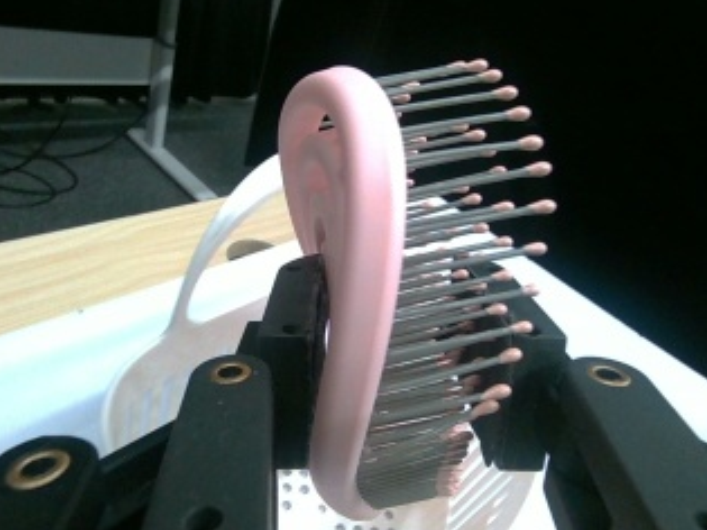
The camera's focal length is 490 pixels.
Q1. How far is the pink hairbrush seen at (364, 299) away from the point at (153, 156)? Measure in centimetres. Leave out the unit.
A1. 181.4

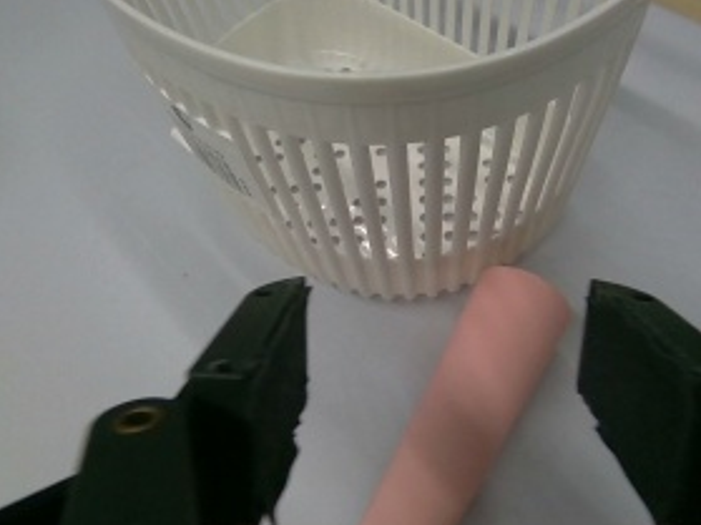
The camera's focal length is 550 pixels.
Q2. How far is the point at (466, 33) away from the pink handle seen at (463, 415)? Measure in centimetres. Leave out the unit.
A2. 14.2

